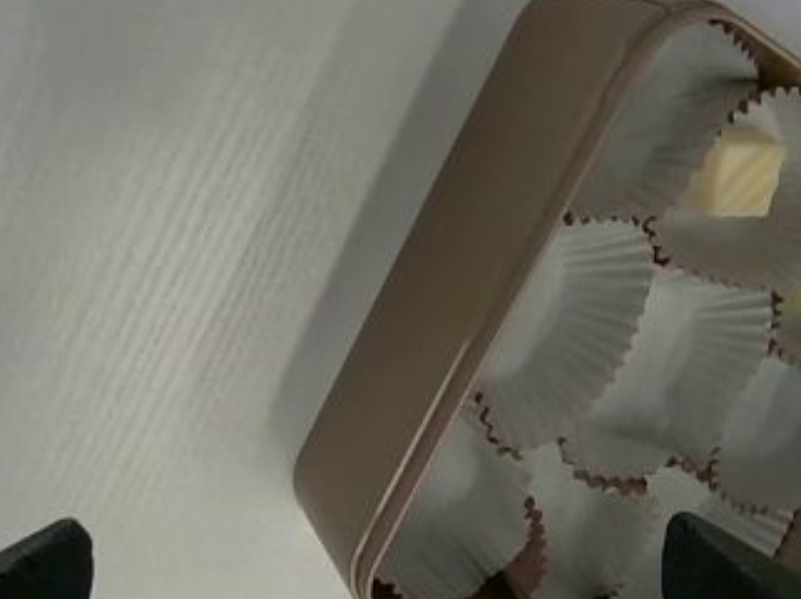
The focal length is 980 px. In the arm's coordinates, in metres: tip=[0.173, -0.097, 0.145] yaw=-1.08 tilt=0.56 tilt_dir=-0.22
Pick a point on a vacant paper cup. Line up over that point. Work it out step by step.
Vacant paper cup: pixel (563, 282)
Where the gripper would land: (177, 265)
Offset right in the image ≈ 0.119 m
Offset up in the image ≈ -0.018 m
Image right, in the arm's axes = (cos(yaw), sin(yaw)) = (cos(-1.08), sin(-1.08)) = (0.471, -0.882)
Image up, in the arm's axes = (-sin(yaw), cos(yaw)) = (0.882, 0.471)
Move = offset right × image right + offset up × image up = 0.119 × (0.471, -0.882) + (-0.018) × (0.882, 0.471) = (0.040, -0.113) m
Goal = tip + move = (0.173, -0.097) + (0.040, -0.113) = (0.213, -0.210) m
Distance to move = √(0.040² + (-0.113)²) = 0.120 m
Lined up before the move (within 0.02 m)? 0.120 ≥ 0.02, so no
